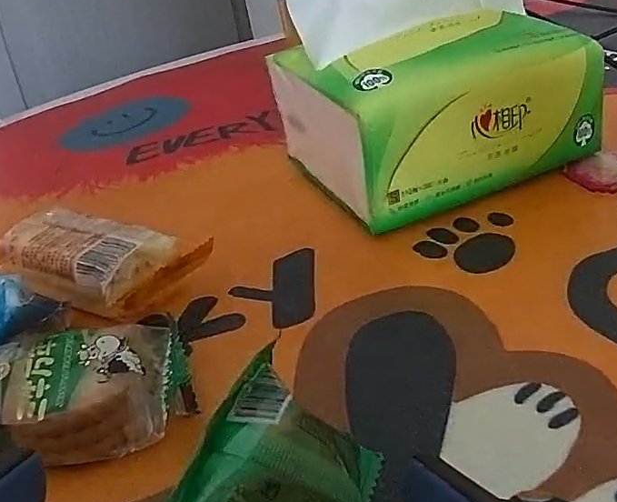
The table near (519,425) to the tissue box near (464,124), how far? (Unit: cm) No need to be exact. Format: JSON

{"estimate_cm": 13}

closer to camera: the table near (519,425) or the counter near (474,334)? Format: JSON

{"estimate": "table"}

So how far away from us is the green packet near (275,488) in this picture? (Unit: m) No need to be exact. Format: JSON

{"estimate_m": 0.14}

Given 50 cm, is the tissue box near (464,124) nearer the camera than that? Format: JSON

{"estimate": true}

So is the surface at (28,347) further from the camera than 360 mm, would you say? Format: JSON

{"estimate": false}

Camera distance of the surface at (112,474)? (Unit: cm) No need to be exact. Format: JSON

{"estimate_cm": 19}

